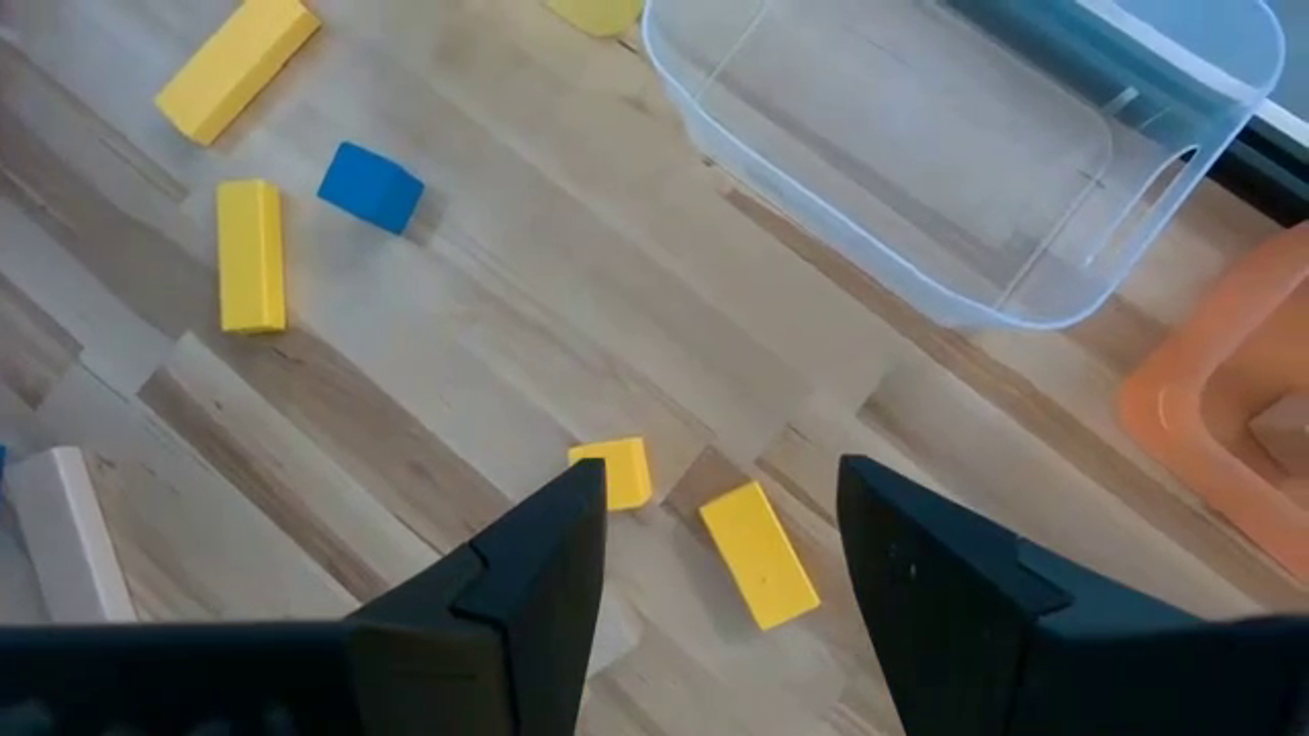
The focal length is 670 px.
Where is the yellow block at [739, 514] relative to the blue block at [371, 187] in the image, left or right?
right
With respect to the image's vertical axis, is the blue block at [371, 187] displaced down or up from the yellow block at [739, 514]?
up
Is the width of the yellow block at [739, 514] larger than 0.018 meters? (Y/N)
Y
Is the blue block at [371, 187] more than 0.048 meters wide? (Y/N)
N
